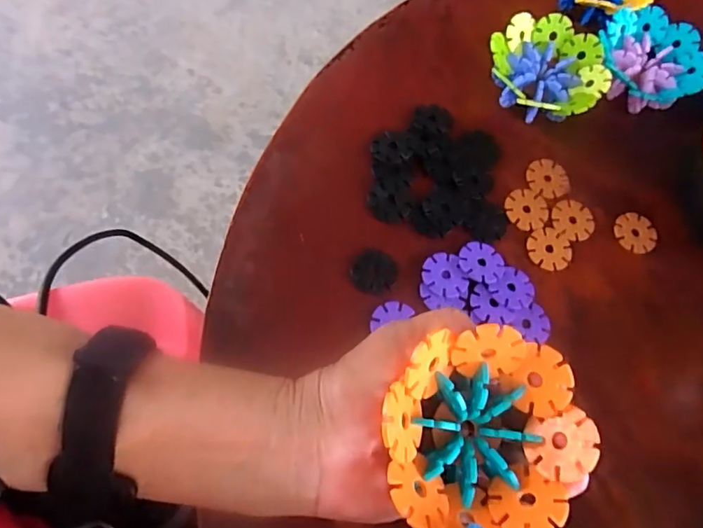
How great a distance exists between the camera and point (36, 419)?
21.7 centimetres

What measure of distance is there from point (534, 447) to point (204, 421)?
0.463ft

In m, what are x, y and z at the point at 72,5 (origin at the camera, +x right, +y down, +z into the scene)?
(-0.537, -0.498, 1.044)

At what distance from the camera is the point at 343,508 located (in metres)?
0.217

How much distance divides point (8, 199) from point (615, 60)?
3.043 ft

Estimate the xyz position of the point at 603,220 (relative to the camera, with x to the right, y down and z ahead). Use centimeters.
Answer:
(18.9, -3.3, 38.9)

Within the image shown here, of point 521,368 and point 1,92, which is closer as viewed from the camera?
point 521,368

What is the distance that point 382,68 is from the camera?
0.421m

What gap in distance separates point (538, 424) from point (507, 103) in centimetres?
26.3

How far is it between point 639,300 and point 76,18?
3.613 feet

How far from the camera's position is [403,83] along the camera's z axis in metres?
0.415

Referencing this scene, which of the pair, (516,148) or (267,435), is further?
(516,148)

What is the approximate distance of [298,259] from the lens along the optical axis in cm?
35.7

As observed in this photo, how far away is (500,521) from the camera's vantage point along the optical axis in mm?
217

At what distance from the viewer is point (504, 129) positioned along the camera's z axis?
406 mm

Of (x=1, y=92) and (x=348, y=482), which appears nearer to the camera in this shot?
(x=348, y=482)

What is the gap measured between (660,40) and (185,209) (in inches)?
29.63

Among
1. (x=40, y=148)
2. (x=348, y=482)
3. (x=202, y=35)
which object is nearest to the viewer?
(x=348, y=482)

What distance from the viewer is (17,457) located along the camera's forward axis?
0.725 ft

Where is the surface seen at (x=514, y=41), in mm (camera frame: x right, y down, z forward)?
(126, -171, 401)

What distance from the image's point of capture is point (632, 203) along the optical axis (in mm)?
398

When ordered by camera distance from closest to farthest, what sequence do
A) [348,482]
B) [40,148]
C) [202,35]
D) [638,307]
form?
[348,482] → [638,307] → [40,148] → [202,35]

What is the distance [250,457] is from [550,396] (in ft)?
0.425
